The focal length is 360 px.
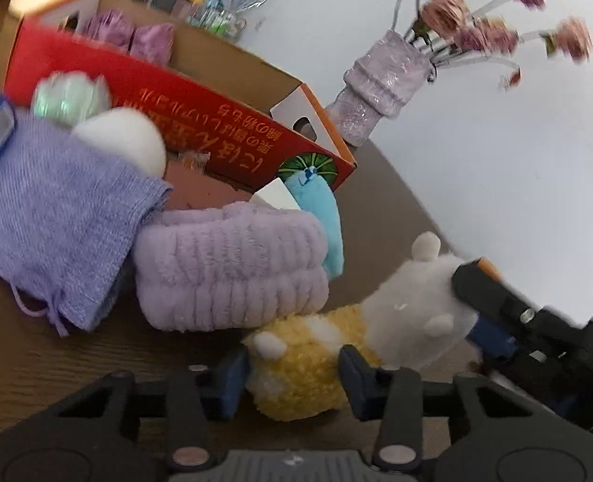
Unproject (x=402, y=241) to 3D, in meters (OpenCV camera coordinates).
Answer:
(0.155, 0.000, 0.504)

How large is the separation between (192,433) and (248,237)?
0.11m

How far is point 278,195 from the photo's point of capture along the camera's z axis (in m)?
0.24

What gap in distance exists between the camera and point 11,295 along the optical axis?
0.415ft

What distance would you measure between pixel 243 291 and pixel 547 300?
60.2 centimetres

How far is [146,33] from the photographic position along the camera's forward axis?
0.33 meters

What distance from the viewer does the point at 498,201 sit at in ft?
2.06

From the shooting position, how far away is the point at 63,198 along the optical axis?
0.14 m

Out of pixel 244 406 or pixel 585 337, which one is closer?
pixel 585 337

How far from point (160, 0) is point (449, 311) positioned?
3.17 m

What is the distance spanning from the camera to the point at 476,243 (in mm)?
649

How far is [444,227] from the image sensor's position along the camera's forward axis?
71.3 centimetres

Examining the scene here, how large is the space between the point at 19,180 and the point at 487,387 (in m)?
0.20

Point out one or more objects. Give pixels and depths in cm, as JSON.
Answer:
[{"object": "white ball", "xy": [123, 138], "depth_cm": 17.5}, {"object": "purple knit pouch", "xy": [51, 214], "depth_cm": 13.1}, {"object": "lilac fluffy cloth", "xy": [227, 270], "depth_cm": 15.6}]

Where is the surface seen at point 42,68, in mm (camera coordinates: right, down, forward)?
(-187, -132, 189)

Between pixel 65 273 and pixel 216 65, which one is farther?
pixel 216 65

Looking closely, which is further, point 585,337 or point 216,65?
point 216,65

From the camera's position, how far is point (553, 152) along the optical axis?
0.54m
